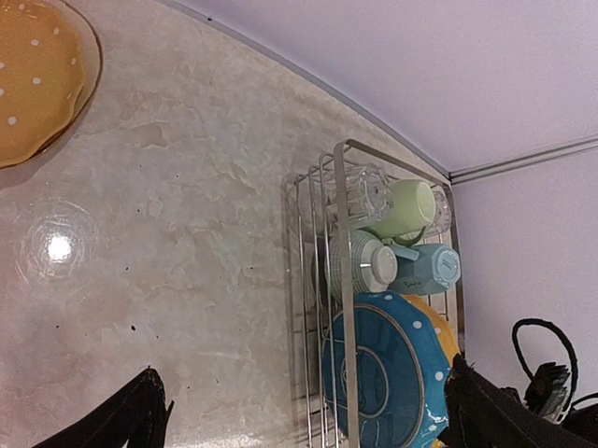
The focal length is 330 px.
**Question:** Suppose the fingertips of the gripper sit at the origin. Along the camera axes, x right, y down, z forward, where is the light blue mug, in cm?
**Answer:** [17.2, 0.6, 32.7]

